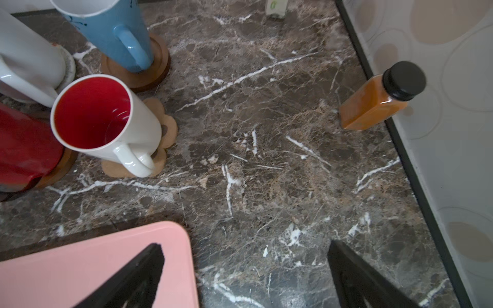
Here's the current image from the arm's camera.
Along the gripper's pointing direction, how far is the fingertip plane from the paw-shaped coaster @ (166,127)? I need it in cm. roughly 19.7 cm
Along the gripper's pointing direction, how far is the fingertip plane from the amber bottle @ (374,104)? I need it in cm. roughly 16.2 cm
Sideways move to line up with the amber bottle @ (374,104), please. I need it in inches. right 6.6 in
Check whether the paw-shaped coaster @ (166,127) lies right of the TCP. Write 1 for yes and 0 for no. 0
